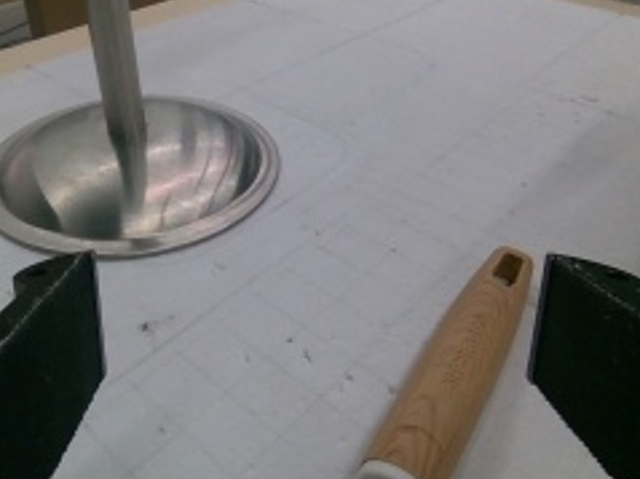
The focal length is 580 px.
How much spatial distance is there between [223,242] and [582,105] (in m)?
0.252

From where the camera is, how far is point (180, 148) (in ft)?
0.967

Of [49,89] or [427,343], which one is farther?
[49,89]

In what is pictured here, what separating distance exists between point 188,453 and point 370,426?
5.6 centimetres

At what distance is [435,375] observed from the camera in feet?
0.568

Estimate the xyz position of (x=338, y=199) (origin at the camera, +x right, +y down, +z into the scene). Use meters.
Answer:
(0.008, -0.019, 0.280)

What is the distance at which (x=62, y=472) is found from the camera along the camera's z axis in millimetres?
156

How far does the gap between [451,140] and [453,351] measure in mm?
177

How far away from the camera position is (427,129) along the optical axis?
13.36 inches

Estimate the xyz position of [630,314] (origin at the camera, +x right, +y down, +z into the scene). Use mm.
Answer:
(42, 10, 83)

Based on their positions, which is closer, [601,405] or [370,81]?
[601,405]

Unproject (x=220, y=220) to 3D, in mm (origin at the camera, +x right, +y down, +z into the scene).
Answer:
(-44, -8, 254)

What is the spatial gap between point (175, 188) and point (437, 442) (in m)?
0.169

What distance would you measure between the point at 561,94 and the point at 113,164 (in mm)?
281

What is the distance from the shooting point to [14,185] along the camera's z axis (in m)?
0.259

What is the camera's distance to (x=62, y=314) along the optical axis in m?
0.084

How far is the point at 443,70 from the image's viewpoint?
40.4cm

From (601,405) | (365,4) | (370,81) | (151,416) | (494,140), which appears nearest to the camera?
(601,405)

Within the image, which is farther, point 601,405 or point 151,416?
point 151,416

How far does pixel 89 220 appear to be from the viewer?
24.3 cm

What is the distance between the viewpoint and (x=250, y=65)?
392mm

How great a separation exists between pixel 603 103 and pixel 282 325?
27.9 centimetres

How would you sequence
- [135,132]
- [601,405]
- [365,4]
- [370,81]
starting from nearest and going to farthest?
[601,405] → [135,132] → [370,81] → [365,4]
